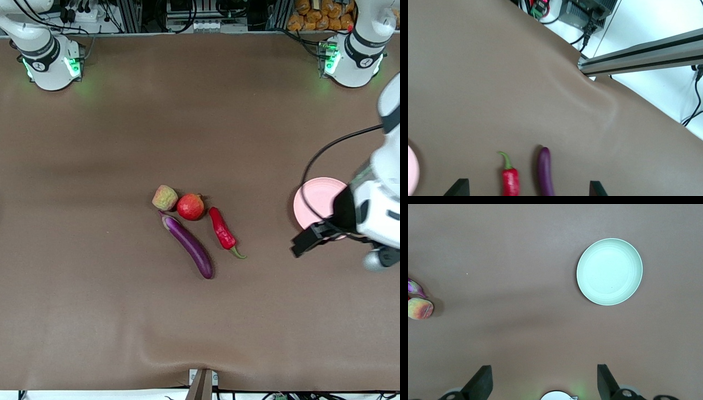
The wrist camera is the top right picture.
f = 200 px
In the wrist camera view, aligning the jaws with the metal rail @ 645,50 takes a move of 189 mm right and 158 mm up.
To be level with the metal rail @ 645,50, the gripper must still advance 201 mm.
